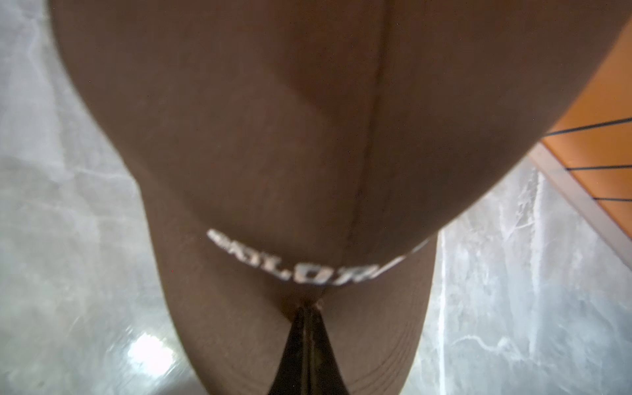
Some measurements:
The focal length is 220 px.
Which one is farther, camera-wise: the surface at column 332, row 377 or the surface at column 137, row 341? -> the surface at column 137, row 341
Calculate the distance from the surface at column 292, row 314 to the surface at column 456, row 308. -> 11.5 cm
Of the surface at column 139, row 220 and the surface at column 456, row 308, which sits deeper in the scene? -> the surface at column 456, row 308
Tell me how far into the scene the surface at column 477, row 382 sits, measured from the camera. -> 15.3 cm
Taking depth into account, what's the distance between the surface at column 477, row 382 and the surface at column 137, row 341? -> 21.9 cm
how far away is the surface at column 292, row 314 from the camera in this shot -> 11.2 cm
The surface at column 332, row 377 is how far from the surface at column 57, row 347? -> 15.5 cm
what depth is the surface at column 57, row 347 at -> 11.7 cm
